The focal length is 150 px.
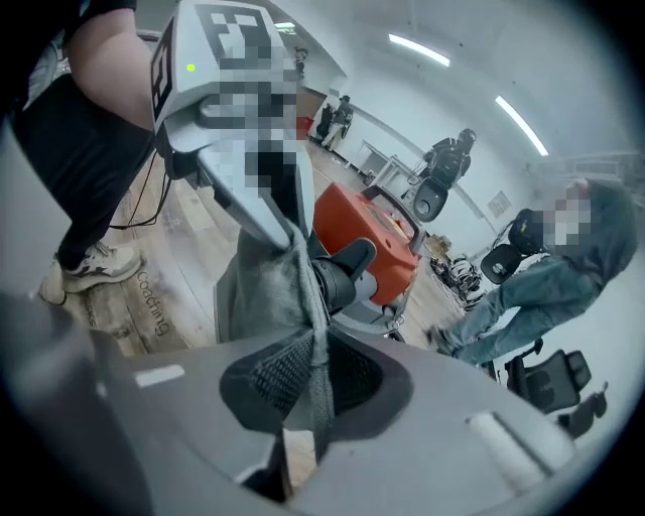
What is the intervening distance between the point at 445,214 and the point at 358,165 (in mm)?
2646

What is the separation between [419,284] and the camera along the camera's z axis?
129.4cm

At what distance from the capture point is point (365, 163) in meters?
3.693

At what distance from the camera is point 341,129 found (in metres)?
3.301

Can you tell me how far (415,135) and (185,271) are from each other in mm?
4639

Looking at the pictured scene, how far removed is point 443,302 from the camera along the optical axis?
54.91 inches

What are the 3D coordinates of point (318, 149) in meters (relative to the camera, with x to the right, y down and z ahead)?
(-0.098, -2.427, 3.157)

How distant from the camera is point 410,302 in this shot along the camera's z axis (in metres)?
0.989

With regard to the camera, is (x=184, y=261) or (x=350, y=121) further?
(x=350, y=121)

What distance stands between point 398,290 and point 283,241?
16.7 cm

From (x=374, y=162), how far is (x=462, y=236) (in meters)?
3.010

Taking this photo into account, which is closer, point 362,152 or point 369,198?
point 369,198

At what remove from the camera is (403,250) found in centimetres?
19.4

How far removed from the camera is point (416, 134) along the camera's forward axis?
277.5 cm

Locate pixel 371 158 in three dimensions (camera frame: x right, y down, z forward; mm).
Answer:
(1284, -2519, 3568)

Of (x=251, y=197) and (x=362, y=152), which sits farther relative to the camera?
(x=362, y=152)

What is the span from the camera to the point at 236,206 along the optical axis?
0.285 feet
